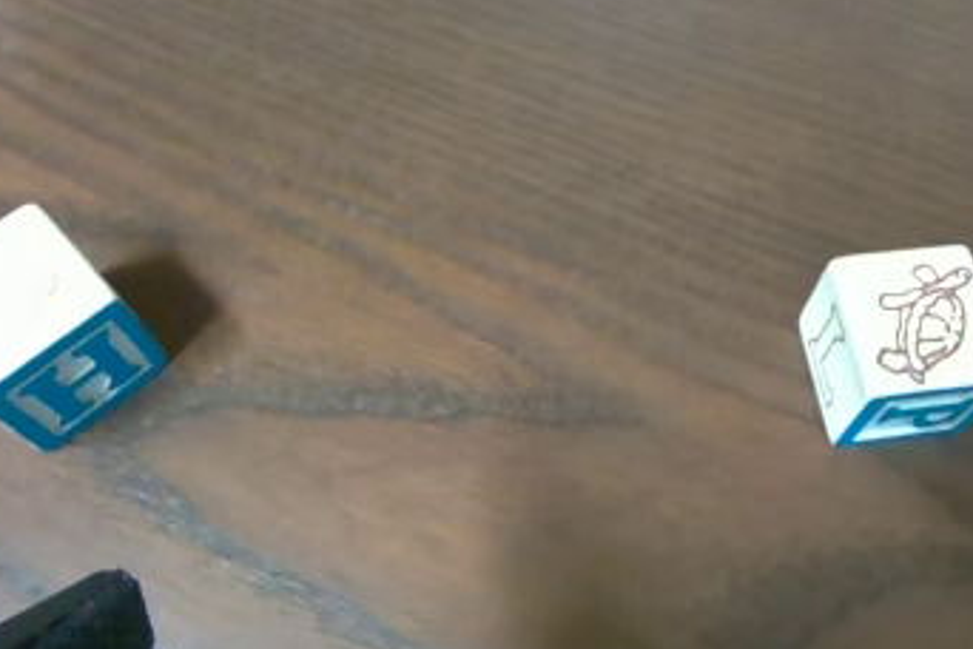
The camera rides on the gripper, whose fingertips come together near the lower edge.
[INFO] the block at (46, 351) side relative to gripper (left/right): Left
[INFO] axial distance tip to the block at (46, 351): 3.0 inches
